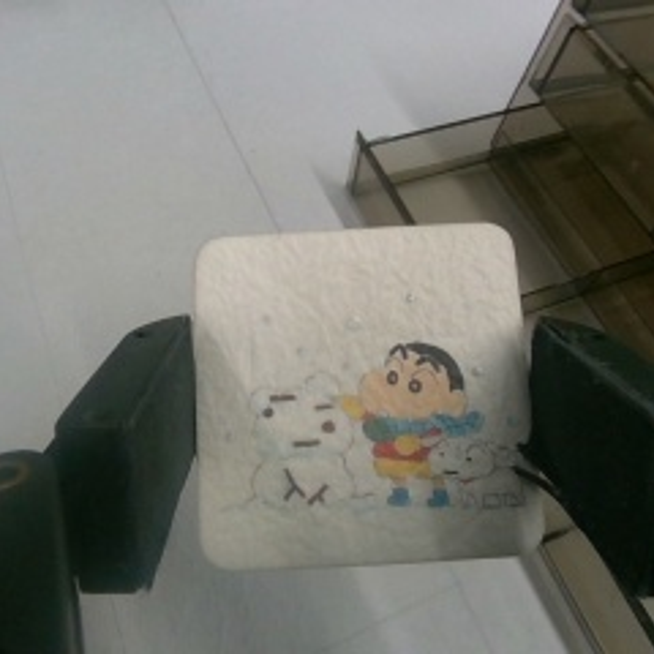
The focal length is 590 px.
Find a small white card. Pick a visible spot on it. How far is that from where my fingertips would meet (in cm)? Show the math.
Where the fingertips would meet: at (356, 360), depth: about 11.2 cm
Small white card: at (363, 412), depth: about 8.7 cm
Ahead = object depth - fingertip depth = 8.7 - 11.2 = -2.5 cm
Right of the fingertips: about -0.1 cm
Down from the fingertips: about 0.6 cm
Straight-line distance = sqrt(ahead^2 + right^2 + down^2) = sqrt((-2.5)^2 + (-0.1)^2 + 0.6^2) = 2.6 cm
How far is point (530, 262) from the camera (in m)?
0.230
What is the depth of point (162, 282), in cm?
21.0
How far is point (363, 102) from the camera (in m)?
0.271
